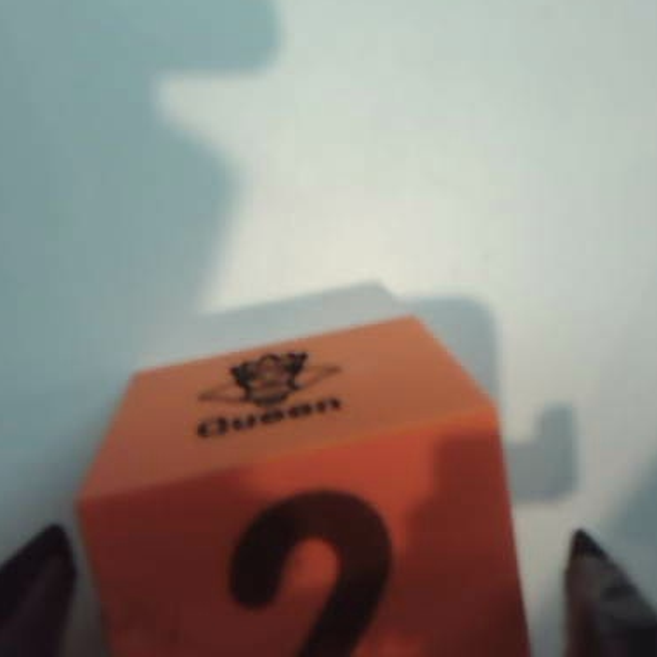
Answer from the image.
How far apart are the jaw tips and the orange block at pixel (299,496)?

1.1 cm

